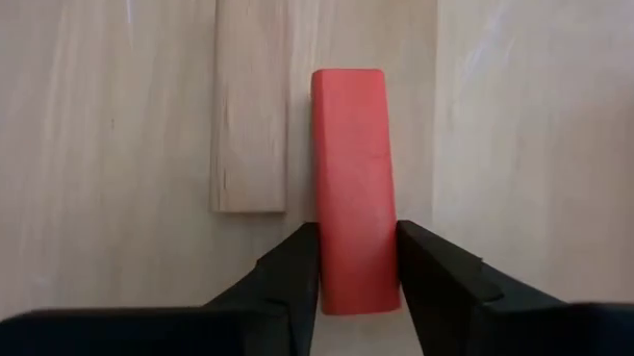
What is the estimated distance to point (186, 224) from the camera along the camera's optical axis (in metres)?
0.118

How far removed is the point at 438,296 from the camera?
0.070 meters

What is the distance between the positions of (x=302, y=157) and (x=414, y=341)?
7.8cm

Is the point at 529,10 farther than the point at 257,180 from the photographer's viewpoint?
Yes

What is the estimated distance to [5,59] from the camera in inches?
4.73

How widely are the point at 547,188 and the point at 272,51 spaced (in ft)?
0.389

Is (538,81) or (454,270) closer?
(454,270)

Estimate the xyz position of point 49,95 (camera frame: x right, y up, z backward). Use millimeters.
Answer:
(-95, 29, -120)

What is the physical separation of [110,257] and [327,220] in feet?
0.252

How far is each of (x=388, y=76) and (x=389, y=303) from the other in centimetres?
8.4

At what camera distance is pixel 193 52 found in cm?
12.6

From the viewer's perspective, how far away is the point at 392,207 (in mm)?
100

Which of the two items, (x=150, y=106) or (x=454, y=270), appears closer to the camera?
(x=454, y=270)

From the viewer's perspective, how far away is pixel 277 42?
0.396 ft

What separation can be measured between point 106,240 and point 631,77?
217mm

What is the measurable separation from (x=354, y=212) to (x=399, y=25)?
83mm

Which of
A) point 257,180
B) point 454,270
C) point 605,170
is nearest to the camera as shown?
point 454,270

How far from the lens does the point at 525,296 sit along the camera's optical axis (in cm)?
6.1

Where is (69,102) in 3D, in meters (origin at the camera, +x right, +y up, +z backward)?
(-0.088, 0.027, -0.120)

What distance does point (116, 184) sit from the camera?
4.65 inches

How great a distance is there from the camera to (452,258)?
0.077m

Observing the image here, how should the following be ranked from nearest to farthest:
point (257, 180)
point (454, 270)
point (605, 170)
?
1. point (454, 270)
2. point (257, 180)
3. point (605, 170)

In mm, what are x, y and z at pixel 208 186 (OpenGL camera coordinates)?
(-38, -3, -120)
